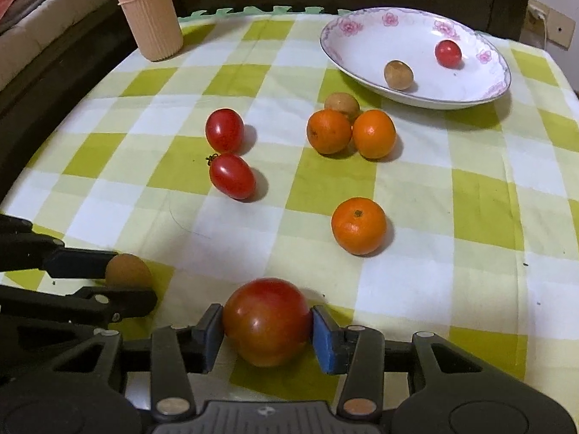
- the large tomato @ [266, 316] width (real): 3.6 centimetres
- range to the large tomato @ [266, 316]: 12.3 centimetres
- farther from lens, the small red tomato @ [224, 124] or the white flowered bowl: the white flowered bowl
